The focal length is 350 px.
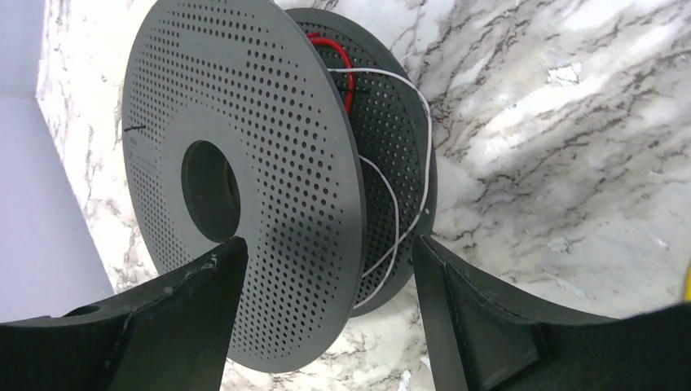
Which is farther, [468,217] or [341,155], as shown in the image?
[468,217]

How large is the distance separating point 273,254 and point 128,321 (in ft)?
0.30

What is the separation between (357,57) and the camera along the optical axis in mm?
185

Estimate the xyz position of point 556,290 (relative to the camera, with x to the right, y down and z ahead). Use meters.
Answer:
(0.090, 0.039, 0.152)

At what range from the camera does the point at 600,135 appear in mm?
132

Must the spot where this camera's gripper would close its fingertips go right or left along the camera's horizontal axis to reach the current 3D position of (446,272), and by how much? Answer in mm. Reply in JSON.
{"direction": "right", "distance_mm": 36}

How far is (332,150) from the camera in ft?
0.41

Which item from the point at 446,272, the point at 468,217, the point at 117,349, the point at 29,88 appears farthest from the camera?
the point at 29,88

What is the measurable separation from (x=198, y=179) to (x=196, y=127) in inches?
1.62

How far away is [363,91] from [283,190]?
0.07 m

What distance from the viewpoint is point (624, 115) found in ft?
0.41

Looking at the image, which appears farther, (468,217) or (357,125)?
(357,125)

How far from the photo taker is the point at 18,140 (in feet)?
1.87

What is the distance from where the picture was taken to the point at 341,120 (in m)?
0.12

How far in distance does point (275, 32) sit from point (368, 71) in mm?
62

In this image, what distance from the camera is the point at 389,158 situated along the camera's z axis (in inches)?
7.31

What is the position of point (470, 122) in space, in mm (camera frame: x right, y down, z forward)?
(55, -35, 160)

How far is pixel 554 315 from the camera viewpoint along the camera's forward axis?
6.7 centimetres

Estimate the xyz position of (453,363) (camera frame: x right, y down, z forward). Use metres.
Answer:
(0.029, 0.045, 0.097)

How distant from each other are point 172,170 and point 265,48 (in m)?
0.10

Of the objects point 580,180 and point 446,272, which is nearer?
point 446,272

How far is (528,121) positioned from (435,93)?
0.04 meters

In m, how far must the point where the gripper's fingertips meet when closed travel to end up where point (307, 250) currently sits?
0.01

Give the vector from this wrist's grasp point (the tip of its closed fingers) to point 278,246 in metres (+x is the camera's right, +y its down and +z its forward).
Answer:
(-0.024, 0.002, 0.006)

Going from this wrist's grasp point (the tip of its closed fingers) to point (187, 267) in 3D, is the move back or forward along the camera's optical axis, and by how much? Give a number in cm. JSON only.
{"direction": "back", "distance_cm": 4.4}

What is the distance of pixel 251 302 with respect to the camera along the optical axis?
0.583 feet

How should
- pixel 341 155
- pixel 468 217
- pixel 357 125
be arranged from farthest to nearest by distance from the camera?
pixel 357 125
pixel 468 217
pixel 341 155
